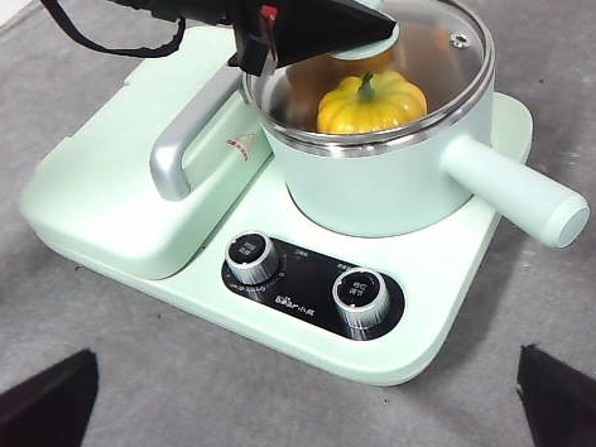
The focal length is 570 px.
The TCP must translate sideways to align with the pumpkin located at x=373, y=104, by 1.8 inches to the right.
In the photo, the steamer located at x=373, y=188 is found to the right of the gripper.
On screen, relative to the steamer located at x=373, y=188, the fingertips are lower.
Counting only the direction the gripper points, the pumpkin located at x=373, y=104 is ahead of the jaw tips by 11.8 inches.
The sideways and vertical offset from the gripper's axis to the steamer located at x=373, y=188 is 1.6 inches to the right and 1.2 inches down.
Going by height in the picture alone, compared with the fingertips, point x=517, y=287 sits higher.
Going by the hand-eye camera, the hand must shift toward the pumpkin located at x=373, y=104 up.
